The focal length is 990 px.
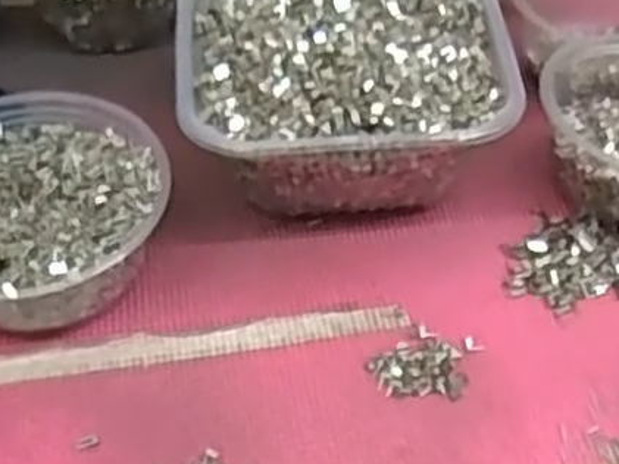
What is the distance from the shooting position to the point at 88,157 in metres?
0.511

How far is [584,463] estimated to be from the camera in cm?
43.8

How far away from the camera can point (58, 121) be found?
53.0 centimetres

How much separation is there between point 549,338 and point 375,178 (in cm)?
11.9

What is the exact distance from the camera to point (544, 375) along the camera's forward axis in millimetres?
471

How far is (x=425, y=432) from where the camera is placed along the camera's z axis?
450 mm

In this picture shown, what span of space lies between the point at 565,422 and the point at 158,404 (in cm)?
19.0

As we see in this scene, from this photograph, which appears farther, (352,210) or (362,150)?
(352,210)

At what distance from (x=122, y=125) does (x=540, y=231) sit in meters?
0.225

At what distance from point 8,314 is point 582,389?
27.2 centimetres

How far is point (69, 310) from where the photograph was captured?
1.555 ft

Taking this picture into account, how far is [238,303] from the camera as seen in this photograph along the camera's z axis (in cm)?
50.7

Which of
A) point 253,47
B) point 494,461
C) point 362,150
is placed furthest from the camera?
point 253,47

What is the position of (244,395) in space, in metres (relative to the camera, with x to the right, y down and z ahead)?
(-0.030, 0.078, 0.470)

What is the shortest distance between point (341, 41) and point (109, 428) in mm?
227

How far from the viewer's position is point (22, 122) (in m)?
0.528

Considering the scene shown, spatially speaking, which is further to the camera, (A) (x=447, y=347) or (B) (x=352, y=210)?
(B) (x=352, y=210)

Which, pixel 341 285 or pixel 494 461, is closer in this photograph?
pixel 494 461

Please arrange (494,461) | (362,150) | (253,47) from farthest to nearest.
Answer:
(253,47), (362,150), (494,461)

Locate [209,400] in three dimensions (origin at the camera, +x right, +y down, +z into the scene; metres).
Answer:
(-0.047, 0.079, 0.469)

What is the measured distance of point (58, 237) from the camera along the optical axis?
1.534 ft

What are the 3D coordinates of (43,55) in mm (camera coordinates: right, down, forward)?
(-169, -113, 657)

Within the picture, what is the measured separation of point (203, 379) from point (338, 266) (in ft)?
0.312
